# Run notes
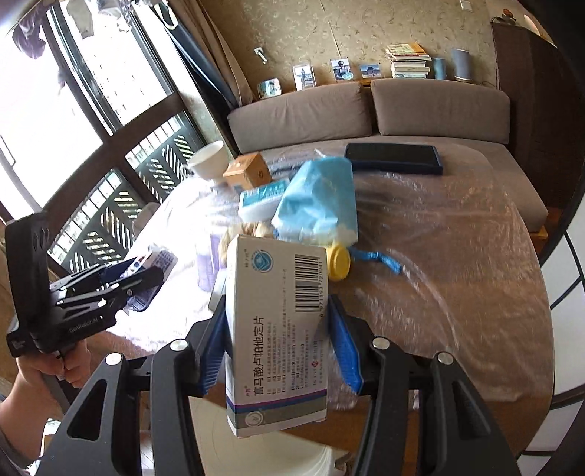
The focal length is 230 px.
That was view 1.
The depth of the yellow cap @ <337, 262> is 209 millimeters.
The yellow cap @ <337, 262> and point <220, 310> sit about 137 millimeters from each other.
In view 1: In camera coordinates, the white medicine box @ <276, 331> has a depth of 93 millimeters.
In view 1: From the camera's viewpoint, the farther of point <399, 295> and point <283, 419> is point <399, 295>.
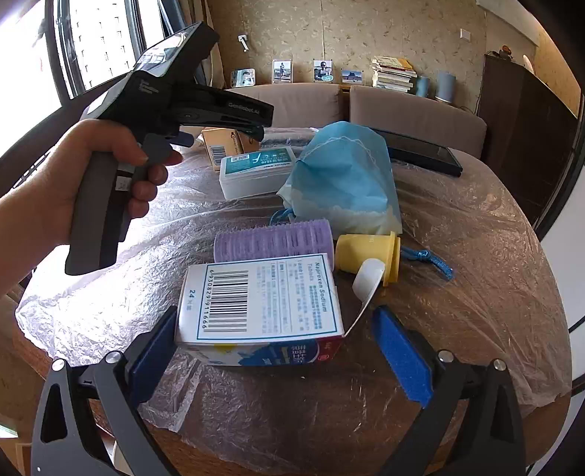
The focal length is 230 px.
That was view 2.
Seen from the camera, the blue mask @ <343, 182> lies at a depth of 167 millimeters.
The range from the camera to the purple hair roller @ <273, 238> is 130 millimeters.
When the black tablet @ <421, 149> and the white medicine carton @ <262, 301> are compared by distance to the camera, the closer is the white medicine carton.
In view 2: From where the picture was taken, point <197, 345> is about 85 millimeters away.
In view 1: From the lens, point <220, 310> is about 93 millimeters away.
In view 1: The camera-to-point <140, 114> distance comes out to 988 millimeters.
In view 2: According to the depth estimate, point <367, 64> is 1108 millimeters from the camera.
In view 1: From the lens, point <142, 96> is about 1012 millimeters away.
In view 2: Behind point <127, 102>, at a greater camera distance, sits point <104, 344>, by 33 millimeters.
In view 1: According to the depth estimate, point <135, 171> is 1021 millimeters from the camera.
